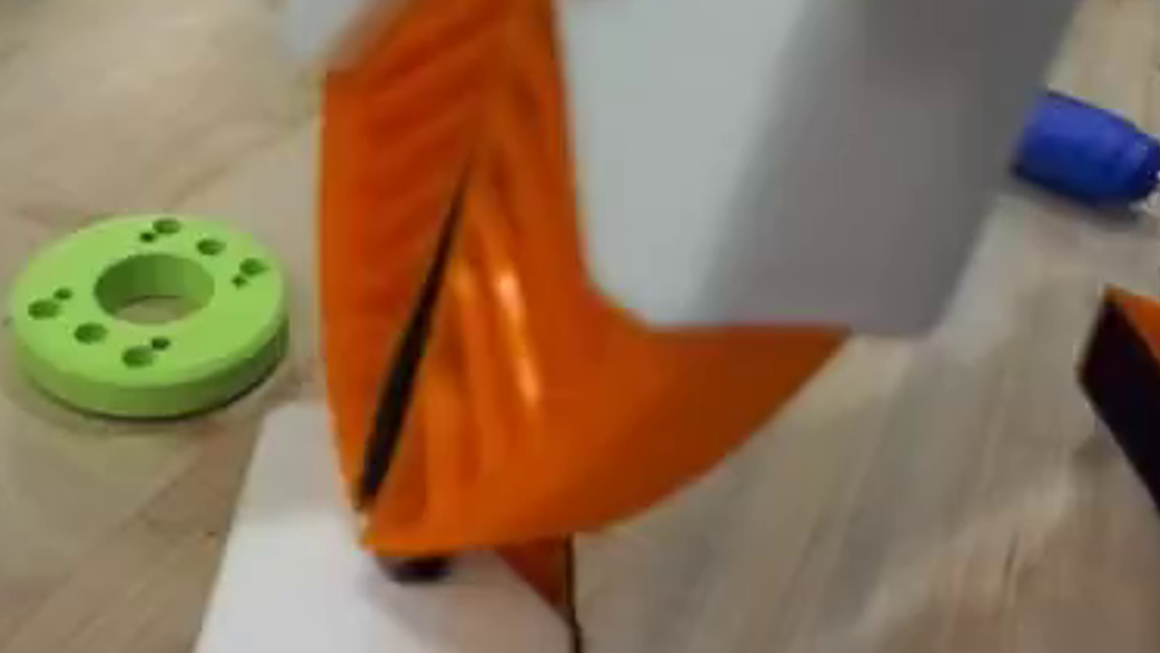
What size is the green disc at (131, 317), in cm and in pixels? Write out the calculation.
Actual span ~ 8.6 cm
Opposite edges: (7, 317), (284, 317)
Span in pixels = 284 - 7 = 277 px
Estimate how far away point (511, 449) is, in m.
0.125
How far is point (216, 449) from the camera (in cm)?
36.0
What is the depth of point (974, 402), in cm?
44.4
